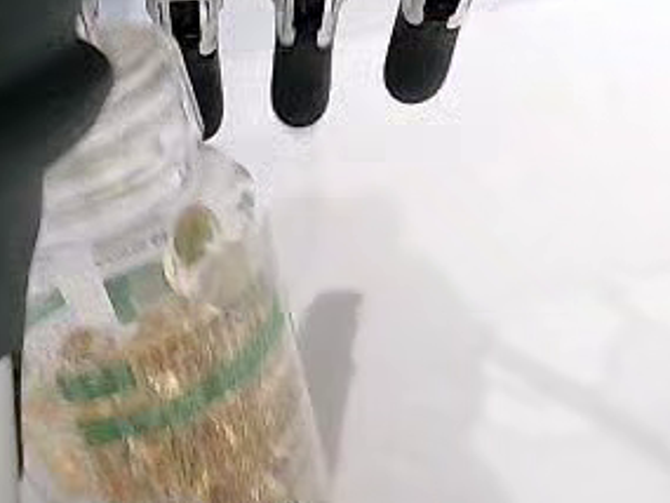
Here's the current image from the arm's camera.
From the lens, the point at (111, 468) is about 11.6 centimeters away.
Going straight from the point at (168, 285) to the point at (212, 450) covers 3.2 centimeters.
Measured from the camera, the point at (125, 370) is 11.0 centimeters away.
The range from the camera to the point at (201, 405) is 11.8 centimeters.
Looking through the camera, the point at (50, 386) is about 10.7 centimeters away.
